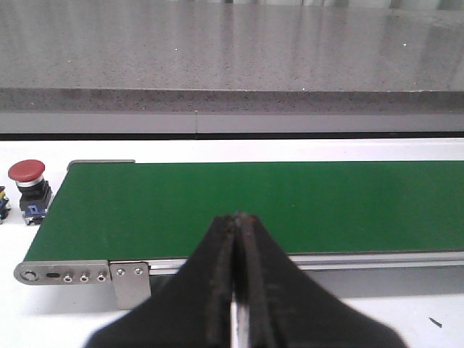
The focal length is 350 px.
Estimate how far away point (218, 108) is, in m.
0.587
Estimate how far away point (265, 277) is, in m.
0.075
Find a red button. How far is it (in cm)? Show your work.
Position in the image: (26, 170)
Edge pixels: (9, 170), (43, 170)
Apparent size = 43 − 9 = 34 px
Actual size ≈ 3.8 cm
Depth = focal length × actual size ÷ apparent size = 350 × 3.8 ÷ 34 = 39.1 cm
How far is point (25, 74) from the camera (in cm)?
57.8
